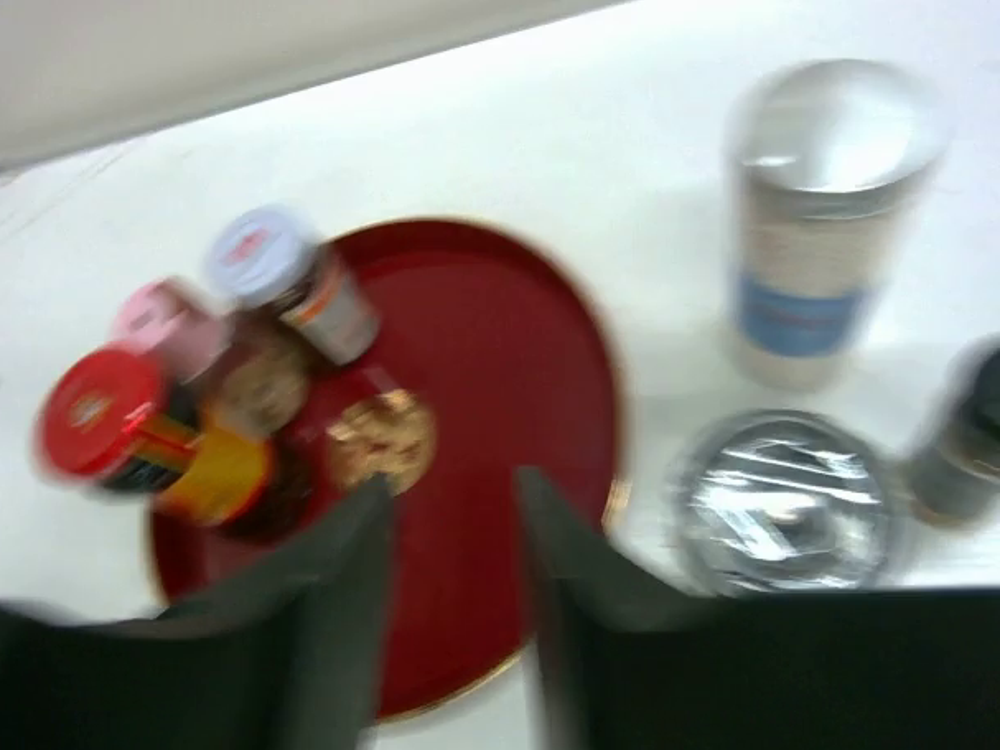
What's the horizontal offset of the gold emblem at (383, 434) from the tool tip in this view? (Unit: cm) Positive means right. -5.0
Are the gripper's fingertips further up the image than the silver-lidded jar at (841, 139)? no
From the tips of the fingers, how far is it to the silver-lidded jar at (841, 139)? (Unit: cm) 16.8
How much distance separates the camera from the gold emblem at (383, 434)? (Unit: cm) 39.0
